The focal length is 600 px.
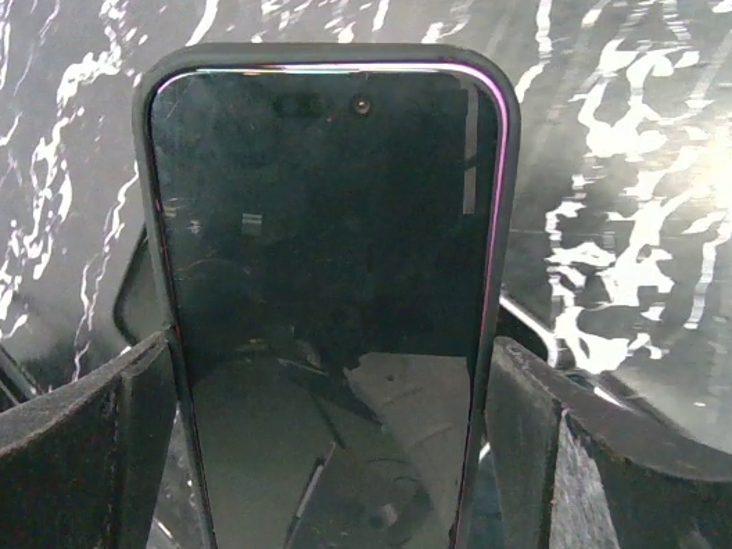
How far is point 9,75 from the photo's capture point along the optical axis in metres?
0.428

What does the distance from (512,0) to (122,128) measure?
0.244m

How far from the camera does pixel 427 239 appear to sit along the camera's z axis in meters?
0.121

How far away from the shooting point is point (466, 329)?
13.0 cm

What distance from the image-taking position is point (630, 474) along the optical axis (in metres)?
0.069

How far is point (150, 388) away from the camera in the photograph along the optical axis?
0.120 metres

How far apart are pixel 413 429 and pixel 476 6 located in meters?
0.189

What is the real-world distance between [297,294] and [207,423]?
0.043 metres

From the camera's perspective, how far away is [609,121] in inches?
9.00

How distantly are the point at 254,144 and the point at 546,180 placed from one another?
0.518ft

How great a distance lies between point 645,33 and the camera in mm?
221

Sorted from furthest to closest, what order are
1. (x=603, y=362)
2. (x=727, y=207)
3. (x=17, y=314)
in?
(x=17, y=314)
(x=603, y=362)
(x=727, y=207)

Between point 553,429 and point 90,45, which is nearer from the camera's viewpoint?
point 553,429

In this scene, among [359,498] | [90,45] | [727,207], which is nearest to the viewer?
[359,498]

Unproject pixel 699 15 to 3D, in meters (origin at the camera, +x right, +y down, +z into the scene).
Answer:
(0.118, -0.092, 0.212)

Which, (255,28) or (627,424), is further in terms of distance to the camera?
(255,28)

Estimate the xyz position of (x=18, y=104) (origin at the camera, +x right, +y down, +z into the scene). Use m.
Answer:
(-0.247, -0.121, 0.424)

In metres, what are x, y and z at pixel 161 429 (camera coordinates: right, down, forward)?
(-0.044, 0.033, 0.129)

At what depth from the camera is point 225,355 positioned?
0.447 feet

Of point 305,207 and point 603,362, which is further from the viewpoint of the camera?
point 603,362

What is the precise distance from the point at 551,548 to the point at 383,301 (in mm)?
56

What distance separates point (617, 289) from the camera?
0.230 meters

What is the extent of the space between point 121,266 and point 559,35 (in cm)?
28.2
